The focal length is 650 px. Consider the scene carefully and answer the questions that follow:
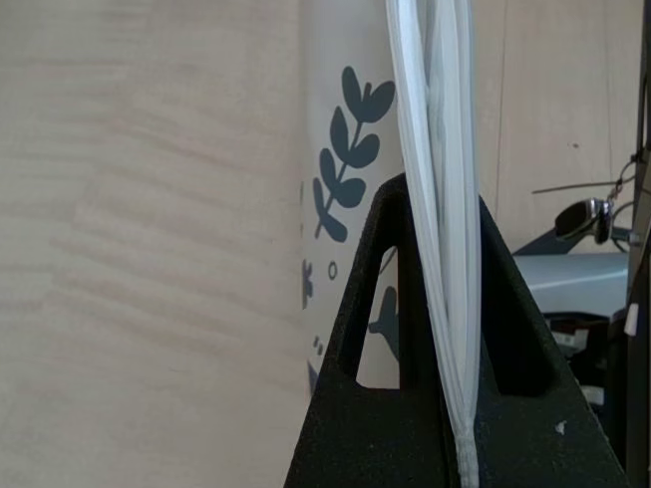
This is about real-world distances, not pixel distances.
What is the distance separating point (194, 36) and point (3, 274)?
0.125m

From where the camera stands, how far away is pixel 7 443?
0.717 ft

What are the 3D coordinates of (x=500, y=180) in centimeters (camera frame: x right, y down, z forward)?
(30.1, -10.8, 109.3)

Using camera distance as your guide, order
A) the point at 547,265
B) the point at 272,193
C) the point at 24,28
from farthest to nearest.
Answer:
the point at 547,265, the point at 24,28, the point at 272,193

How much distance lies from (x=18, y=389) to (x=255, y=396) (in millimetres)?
79

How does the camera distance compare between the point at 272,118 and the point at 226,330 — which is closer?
the point at 226,330

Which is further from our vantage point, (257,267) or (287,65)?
(287,65)

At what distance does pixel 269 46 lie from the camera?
28.1 centimetres

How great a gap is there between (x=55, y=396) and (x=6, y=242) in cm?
6.2

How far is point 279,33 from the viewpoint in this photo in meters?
0.283

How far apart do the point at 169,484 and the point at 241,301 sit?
0.064m

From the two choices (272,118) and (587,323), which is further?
(587,323)

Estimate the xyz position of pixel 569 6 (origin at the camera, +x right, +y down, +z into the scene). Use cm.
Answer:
(48.3, -46.9, 123.2)

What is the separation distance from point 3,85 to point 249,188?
0.383 feet

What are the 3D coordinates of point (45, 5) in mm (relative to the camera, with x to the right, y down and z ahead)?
(-126, -108, 297)

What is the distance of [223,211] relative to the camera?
0.250m

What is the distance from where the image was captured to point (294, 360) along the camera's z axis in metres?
0.229

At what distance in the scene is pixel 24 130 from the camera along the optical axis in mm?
267

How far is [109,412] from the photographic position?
22.2 centimetres

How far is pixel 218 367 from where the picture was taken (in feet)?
0.746

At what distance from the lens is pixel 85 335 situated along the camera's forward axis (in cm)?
23.2

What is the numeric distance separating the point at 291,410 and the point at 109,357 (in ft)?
0.214

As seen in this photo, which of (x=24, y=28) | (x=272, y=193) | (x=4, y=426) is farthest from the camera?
(x=24, y=28)
